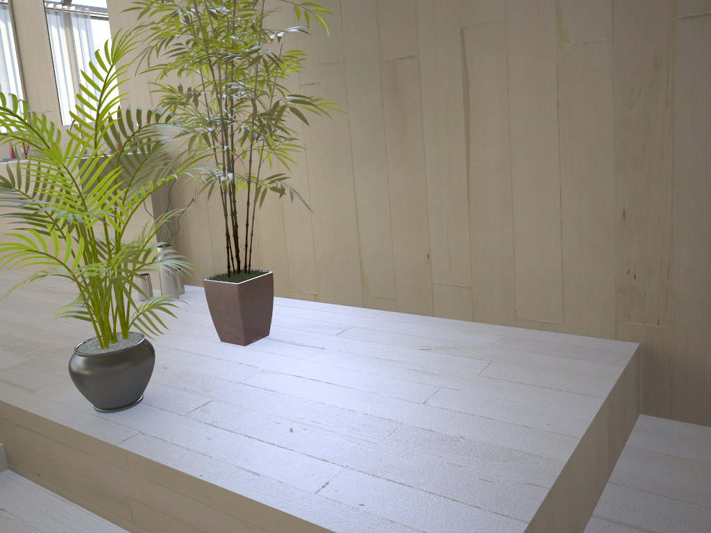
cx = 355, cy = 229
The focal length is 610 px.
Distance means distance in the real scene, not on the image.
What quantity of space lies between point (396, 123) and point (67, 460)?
171 centimetres

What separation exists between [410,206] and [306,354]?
2.51ft

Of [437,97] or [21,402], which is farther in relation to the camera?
[437,97]

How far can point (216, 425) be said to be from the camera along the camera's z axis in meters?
1.79

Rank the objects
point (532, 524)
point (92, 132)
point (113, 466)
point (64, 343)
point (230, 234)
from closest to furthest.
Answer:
point (532, 524) < point (113, 466) < point (64, 343) < point (230, 234) < point (92, 132)

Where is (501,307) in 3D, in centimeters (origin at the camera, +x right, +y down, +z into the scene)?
(58, 31, 245)

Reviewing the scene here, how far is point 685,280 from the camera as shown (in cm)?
205

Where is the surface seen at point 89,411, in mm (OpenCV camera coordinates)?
(-840, 577, 1944)

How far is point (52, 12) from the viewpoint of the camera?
12.6 ft

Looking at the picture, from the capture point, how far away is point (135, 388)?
6.27 feet

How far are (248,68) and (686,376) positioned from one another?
6.43 ft

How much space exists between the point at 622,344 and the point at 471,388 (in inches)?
25.3

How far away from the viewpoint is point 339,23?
8.69 feet

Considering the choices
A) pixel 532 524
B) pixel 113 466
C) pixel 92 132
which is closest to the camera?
pixel 532 524

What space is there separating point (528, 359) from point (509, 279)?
40cm

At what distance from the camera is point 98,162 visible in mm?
3125

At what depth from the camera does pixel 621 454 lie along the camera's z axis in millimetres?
1952

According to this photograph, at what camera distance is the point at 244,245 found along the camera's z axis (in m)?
3.23

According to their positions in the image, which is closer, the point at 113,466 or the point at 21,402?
the point at 113,466

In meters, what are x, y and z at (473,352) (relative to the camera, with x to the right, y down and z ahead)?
(0.42, 0.44, 2.20)

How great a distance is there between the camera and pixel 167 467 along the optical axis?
62.4 inches

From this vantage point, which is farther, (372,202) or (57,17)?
(57,17)

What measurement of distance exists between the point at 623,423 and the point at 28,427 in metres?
1.92
